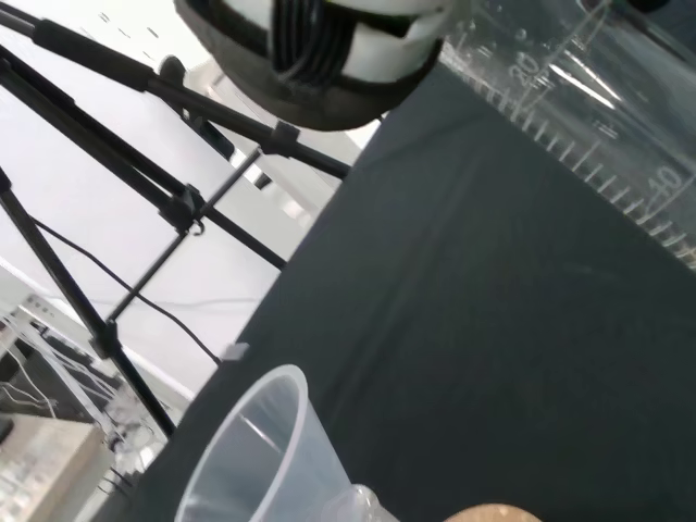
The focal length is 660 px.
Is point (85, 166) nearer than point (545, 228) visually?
No

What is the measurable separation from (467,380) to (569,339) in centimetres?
6.2

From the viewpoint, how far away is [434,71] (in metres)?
0.789

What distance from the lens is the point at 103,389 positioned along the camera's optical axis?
311.1 cm

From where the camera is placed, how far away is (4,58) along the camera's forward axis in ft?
2.577

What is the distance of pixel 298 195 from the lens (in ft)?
10.331

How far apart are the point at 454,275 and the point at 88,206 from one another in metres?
2.020

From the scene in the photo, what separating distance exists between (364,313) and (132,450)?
263.0 cm

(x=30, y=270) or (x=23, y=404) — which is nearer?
(x=30, y=270)

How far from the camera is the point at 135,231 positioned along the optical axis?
7.545ft

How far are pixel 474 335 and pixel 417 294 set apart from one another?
87mm

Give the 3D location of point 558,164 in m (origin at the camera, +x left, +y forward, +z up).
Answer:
(-0.137, 0.443, 0.065)

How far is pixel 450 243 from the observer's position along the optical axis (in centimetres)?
47.8

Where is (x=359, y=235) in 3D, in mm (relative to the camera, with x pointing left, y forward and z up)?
(-8, 615, 25)

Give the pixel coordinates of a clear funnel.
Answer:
(261, 458)

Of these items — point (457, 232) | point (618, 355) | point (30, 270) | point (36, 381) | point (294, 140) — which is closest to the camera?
point (618, 355)

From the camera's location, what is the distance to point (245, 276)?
2454 millimetres

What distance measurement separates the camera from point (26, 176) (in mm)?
2116
